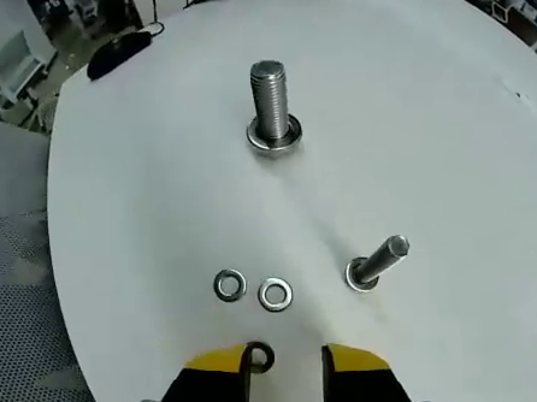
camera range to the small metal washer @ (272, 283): 5.6 inches.
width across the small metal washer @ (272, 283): 0.7 inches.
